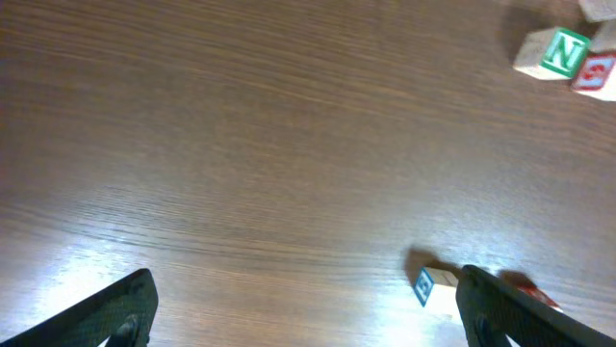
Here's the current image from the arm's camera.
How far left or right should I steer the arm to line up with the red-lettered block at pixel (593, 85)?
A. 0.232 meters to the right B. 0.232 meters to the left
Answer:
A
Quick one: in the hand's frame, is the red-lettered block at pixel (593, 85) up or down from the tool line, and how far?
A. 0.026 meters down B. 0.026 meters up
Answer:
B
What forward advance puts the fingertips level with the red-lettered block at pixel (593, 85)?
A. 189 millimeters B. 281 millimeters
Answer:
A
